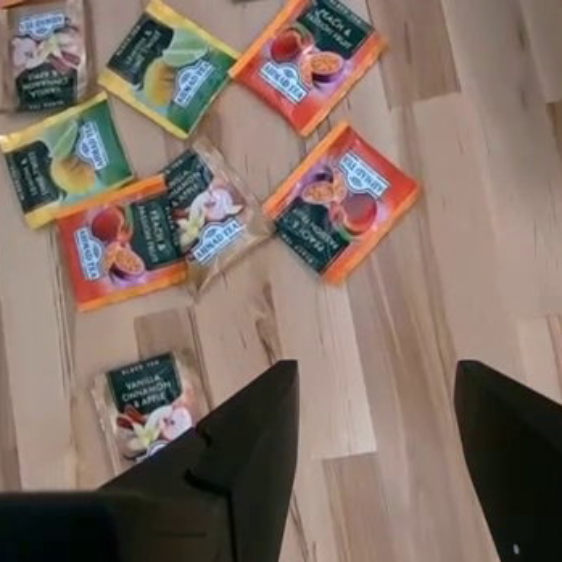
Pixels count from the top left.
The orange-red tea packet located at (338, 203) is placed, relative to the pale vanilla-type packet located at (150, 401), to the right in this shot.
To place the orange-red tea packet located at (338, 203) at the yellow-green packet located at (168, 71), the robot would have to move it horizontally to the left in the image.
The vertical direction in the picture that takes the orange-red tea packet located at (338, 203) to the pale vanilla-type packet located at (150, 401) is down.
Along the image's vertical axis, the yellow-green packet located at (168, 71) is displaced from the pale vanilla-type packet located at (150, 401) in this direction: up.
